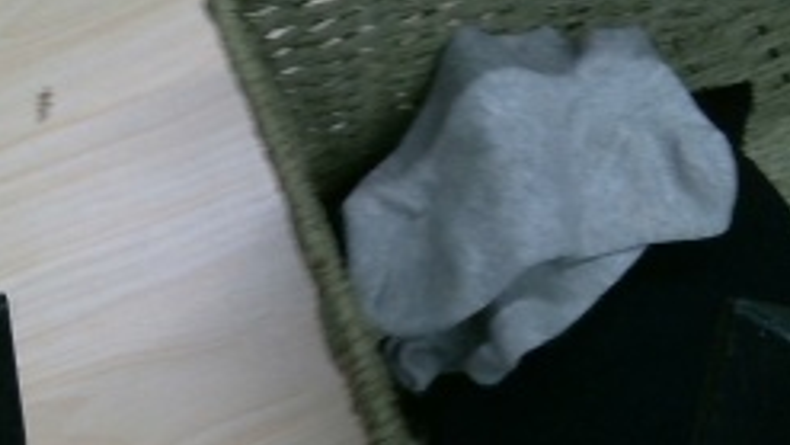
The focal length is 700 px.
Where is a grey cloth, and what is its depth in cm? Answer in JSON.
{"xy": [542, 196], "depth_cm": 17.7}
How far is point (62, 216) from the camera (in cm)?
28.3
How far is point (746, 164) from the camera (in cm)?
22.9
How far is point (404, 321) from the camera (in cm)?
19.3
